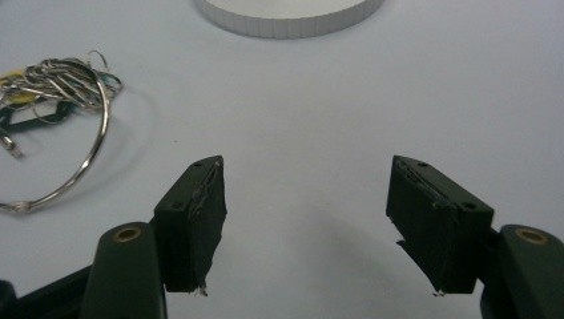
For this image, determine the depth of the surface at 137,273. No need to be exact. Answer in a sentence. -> In camera coordinates, the surface at 137,273 has a depth of 0.05 meters.
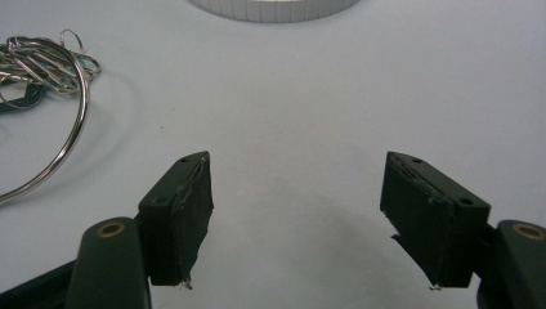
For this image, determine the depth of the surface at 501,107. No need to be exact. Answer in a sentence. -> In camera coordinates, the surface at 501,107 has a depth of 0.16 meters.
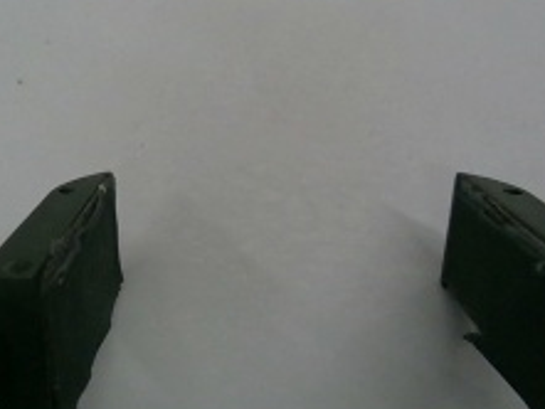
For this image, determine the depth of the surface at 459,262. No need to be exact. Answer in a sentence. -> In camera coordinates, the surface at 459,262 has a depth of 0.09 meters.
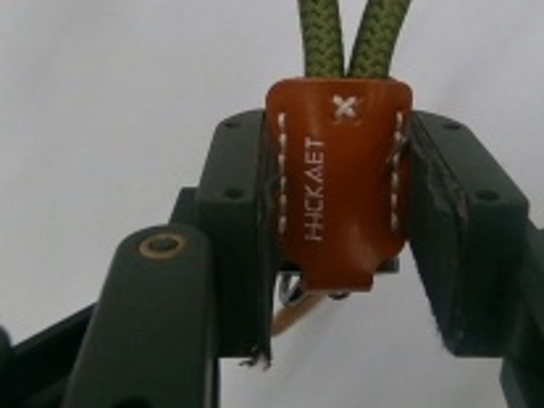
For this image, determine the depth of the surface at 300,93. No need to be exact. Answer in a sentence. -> In camera coordinates, the surface at 300,93 has a depth of 0.10 meters.
